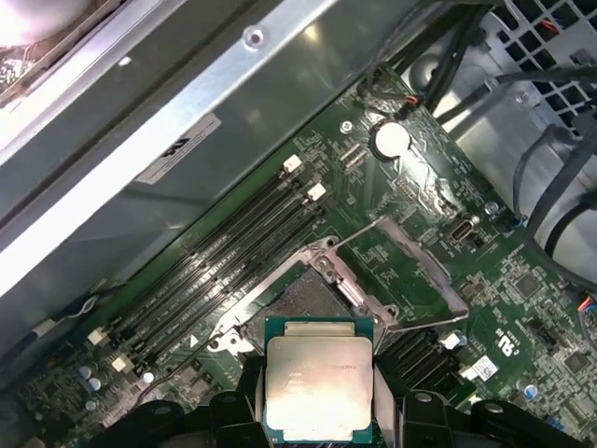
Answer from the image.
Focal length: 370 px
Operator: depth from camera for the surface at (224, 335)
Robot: Estimated at 22.3 cm.
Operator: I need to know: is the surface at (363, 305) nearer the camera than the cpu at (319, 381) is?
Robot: No
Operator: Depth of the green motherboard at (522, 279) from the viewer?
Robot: Roughly 22.7 cm.
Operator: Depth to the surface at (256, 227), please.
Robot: It's about 22.1 cm away.
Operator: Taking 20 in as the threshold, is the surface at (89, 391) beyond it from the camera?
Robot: No
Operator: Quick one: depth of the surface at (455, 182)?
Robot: It's 22.4 cm away.
